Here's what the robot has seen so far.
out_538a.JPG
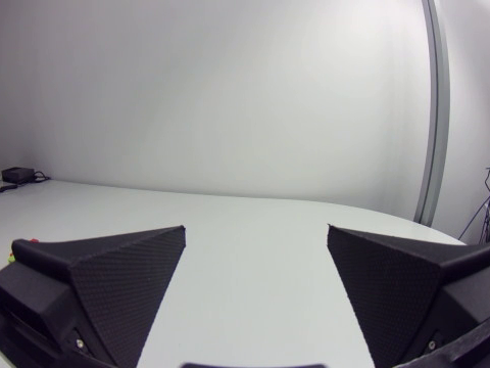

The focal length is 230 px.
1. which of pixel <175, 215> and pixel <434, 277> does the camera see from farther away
pixel <175, 215>
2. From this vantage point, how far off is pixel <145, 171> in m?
0.802
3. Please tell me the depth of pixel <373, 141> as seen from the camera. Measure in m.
0.734
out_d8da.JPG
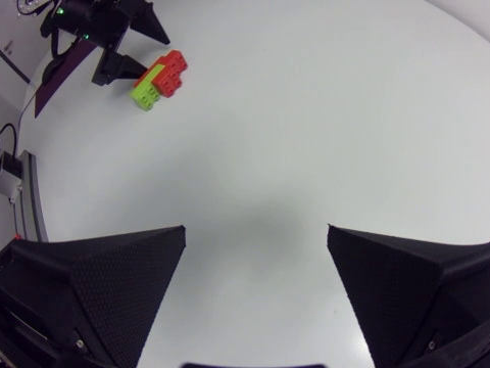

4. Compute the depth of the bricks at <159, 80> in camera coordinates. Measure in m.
0.271
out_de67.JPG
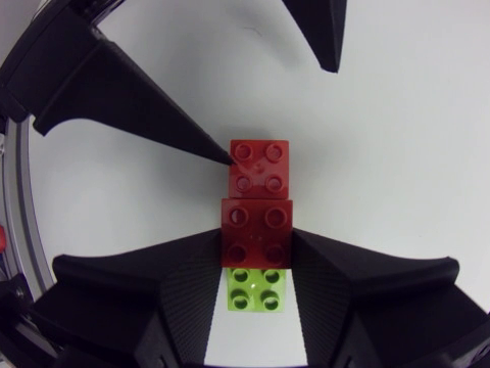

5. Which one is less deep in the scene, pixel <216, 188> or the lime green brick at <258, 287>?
lime green brick at <258, 287>
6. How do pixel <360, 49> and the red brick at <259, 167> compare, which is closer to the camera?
red brick at <259, 167>
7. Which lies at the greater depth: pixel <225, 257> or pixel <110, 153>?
pixel <110, 153>
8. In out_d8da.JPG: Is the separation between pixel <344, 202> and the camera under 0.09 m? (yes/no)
no
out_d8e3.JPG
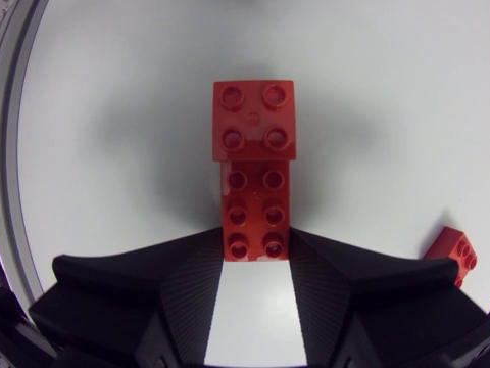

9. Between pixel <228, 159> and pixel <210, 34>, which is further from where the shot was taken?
pixel <210, 34>
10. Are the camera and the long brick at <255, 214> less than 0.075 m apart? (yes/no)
no
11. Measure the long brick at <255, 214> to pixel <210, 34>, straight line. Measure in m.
0.101
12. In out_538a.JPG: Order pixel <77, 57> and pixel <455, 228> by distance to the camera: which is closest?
pixel <77, 57>
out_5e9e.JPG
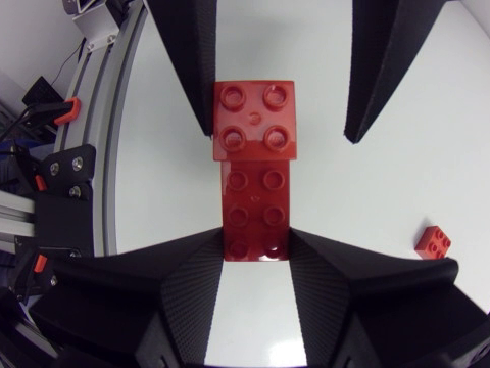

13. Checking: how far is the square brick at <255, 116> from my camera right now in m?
0.088
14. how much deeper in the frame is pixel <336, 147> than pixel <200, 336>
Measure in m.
0.152
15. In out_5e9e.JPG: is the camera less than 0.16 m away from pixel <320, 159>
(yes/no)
no
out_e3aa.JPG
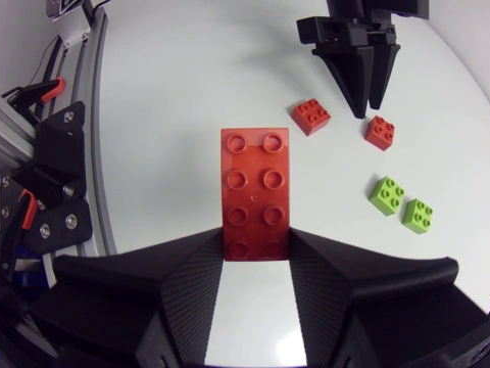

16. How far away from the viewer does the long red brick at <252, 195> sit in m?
0.109
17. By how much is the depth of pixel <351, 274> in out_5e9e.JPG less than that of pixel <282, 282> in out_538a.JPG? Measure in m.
0.312
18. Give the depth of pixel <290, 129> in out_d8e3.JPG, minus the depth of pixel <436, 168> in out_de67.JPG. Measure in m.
-0.040
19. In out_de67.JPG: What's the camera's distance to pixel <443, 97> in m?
0.128
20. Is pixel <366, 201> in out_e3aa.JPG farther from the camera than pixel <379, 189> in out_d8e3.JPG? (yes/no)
yes
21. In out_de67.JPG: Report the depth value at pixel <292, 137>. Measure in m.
0.148
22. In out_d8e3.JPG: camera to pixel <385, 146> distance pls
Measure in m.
0.107
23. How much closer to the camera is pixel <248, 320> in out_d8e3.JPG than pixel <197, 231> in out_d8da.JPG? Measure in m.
0.099
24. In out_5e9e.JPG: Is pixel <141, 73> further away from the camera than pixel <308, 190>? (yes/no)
yes
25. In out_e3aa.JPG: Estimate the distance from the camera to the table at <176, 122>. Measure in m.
0.251
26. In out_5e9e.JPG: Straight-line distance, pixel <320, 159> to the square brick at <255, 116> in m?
0.146
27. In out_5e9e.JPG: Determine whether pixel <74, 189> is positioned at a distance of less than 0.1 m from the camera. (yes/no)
no
